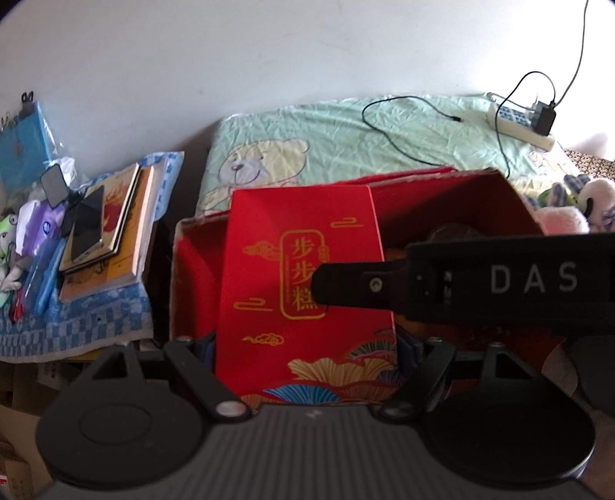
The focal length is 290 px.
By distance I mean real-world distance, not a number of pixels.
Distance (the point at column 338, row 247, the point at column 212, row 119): 56 cm.
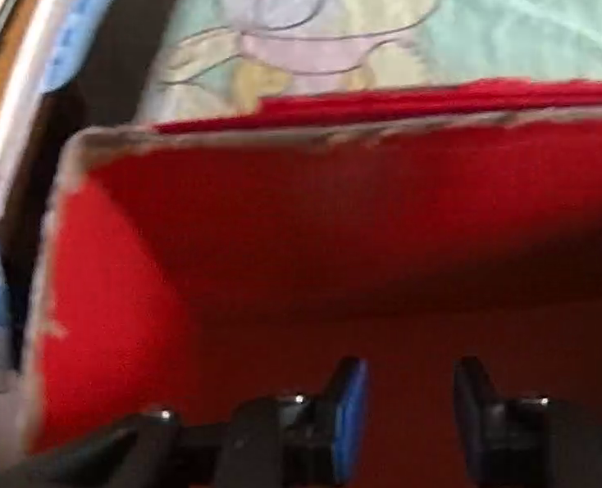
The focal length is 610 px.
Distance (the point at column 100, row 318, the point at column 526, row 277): 15 cm.
